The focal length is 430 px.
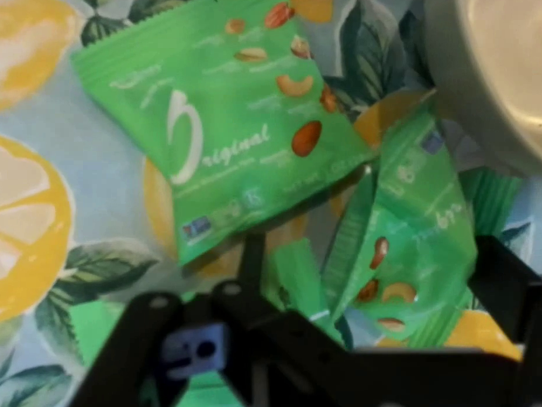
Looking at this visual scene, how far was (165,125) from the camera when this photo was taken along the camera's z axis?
0.156 m

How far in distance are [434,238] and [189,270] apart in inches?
3.81

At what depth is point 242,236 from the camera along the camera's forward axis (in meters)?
0.179

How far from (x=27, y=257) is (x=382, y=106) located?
0.511ft

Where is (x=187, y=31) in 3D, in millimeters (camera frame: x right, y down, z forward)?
(-31, -65, 164)

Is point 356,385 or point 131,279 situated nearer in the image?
point 356,385

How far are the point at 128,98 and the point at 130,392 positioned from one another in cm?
10.9

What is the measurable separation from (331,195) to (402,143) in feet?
0.144

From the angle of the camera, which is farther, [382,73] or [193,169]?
[382,73]

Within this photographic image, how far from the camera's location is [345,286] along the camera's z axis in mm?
150

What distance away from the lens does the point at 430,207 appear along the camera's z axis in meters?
0.142

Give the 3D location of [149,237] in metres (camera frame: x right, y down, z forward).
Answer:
(-0.049, 0.014, 0.176)

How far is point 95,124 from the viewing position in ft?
0.563

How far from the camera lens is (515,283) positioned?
0.126 meters

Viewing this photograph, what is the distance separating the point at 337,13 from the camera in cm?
17.7

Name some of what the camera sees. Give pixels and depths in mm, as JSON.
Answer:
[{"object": "grey bowl", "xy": [458, 79], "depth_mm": 135}, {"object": "crumpled green packet", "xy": [417, 244], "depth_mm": 149}, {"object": "flat green packet", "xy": [230, 120], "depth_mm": 155}]

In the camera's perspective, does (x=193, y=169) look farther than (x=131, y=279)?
No

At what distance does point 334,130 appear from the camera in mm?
161
